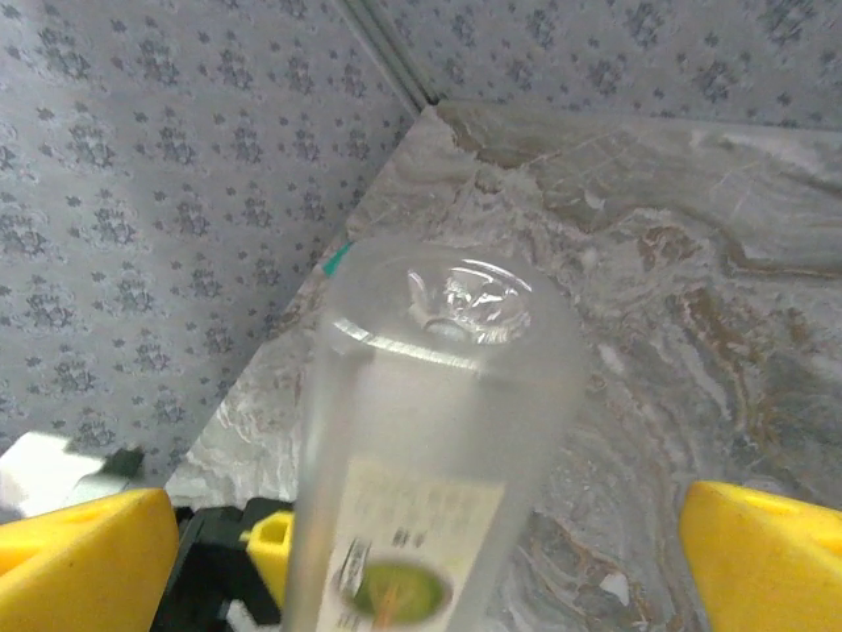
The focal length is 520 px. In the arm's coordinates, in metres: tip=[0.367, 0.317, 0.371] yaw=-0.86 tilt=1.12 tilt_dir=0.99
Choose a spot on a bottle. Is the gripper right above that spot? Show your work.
Bottle: at (433, 447)
Going straight down, the gripper lands at: (684, 624)
Error right in the picture: about -0.003 m
Error up in the picture: about 0.016 m
Picture right, in the arm's axes = (cos(yaw), sin(yaw)) = (cos(-0.86), sin(-0.86)) = (0.652, -0.758)
Picture up, in the arm's axes = (-sin(yaw), cos(yaw)) = (0.758, 0.652)
Move = error right * picture right + error up * picture up = -0.003 * (0.652, -0.758) + 0.016 * (0.758, 0.652) = (0.010, 0.013) m
Goal = tip + move = (0.367, 0.317) + (0.010, 0.013) = (0.377, 0.330) m
Distance to move = sqrt(0.010^2 + 0.013^2) = 0.016 m
Lined up (within 0.02 m)? 0.016 < 0.02, so yes
